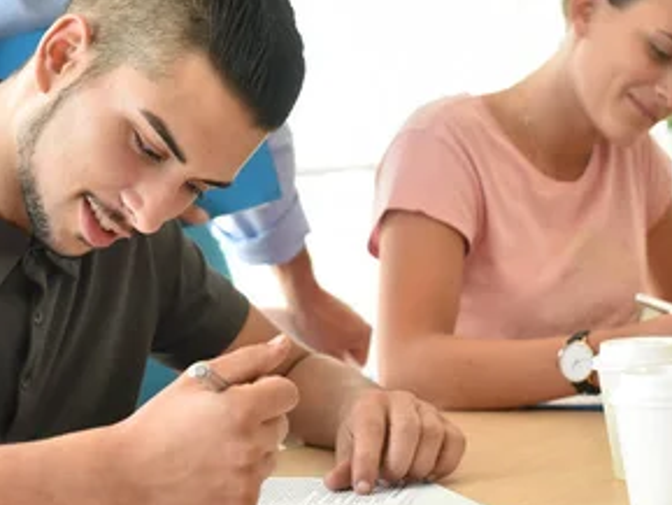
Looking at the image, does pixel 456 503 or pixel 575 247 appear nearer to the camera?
pixel 456 503

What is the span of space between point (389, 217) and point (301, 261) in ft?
0.90

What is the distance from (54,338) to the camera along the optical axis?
1.45 m

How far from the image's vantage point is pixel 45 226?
52.4 inches

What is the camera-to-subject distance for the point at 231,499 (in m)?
1.07

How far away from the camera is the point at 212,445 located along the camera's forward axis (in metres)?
1.06

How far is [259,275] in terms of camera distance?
3683 mm

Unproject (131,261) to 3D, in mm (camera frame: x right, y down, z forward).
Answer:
(-195, 9, 1550)

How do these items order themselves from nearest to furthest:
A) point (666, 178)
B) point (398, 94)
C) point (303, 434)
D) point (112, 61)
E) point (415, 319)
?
point (112, 61)
point (303, 434)
point (415, 319)
point (666, 178)
point (398, 94)

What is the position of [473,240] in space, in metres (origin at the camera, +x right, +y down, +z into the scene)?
(0.18, -0.01, 2.07)

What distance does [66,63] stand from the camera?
4.30 ft

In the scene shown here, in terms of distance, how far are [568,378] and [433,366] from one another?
184 mm

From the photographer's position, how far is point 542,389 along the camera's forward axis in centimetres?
176

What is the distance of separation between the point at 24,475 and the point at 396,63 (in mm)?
3332

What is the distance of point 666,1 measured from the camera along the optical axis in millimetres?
2152

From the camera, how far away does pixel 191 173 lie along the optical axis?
1270mm

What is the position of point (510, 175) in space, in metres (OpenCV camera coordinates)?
(0.23, -0.10, 2.10)

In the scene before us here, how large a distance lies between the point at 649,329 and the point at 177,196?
0.67 metres

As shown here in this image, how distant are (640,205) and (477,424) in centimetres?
71

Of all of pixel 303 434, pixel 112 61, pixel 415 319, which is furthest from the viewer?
pixel 415 319

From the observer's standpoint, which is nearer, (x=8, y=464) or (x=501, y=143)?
(x=8, y=464)

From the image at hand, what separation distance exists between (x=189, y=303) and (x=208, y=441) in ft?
1.97

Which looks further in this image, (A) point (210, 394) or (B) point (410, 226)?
(B) point (410, 226)
